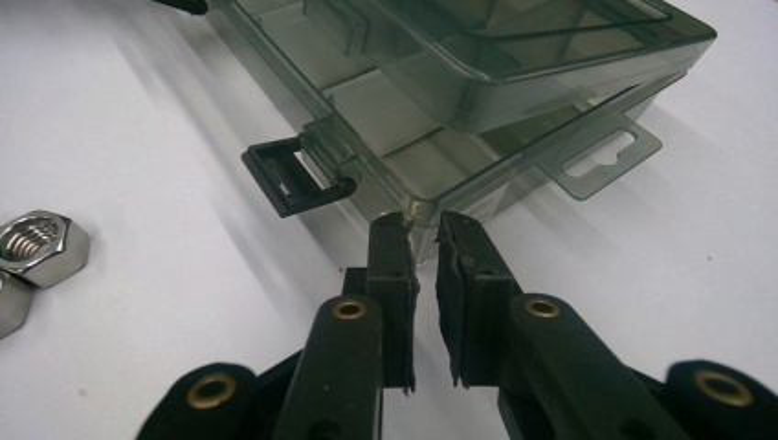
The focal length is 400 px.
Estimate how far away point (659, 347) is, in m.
0.127
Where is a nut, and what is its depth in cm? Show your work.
Position in the image: (44, 242)
Endpoints: (44, 211), (44, 286)
Size in pixels = 286 - 211 = 75 px
Physical size ≈ 2.4 cm
Depth = focal length * physical size / size in pixels = 400 * 2.4 / 75 = 12.8 cm
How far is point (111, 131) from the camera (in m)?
0.162
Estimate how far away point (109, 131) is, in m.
0.162
